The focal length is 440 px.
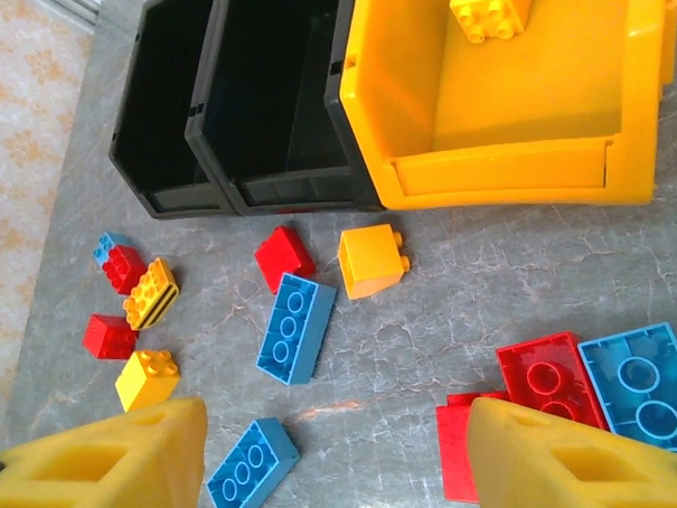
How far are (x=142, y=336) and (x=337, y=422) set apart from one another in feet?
0.79

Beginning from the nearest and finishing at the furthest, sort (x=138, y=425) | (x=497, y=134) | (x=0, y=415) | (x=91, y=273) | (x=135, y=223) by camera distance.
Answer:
(x=138, y=425) → (x=497, y=134) → (x=135, y=223) → (x=91, y=273) → (x=0, y=415)

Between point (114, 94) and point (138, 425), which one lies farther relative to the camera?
point (114, 94)

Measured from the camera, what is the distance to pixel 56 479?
66 mm

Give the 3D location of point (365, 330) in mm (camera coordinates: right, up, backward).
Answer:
(16, -46, -265)

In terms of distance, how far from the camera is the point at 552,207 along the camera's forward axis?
0.700 ft

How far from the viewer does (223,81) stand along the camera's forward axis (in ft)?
0.94

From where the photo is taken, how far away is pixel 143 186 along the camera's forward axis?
0.37 metres

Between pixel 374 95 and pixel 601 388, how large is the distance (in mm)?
159

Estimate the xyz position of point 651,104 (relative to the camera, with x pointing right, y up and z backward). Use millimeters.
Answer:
(105, 50, -146)

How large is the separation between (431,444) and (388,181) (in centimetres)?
13.8

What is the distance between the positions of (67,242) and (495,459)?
0.63 metres

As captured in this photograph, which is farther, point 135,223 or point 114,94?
point 114,94

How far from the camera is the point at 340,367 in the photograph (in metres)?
0.27

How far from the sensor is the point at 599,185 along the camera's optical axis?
173 mm

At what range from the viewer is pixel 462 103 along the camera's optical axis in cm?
25.1

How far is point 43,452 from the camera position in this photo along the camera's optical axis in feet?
0.22

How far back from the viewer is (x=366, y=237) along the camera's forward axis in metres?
0.25

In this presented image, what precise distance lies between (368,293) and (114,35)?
0.60m

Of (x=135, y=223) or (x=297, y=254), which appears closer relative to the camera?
(x=297, y=254)

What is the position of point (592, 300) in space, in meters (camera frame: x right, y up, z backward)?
(0.114, -0.021, -0.195)

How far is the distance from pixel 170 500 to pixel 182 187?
0.980 ft

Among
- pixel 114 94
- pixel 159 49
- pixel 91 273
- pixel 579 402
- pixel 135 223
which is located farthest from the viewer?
pixel 114 94
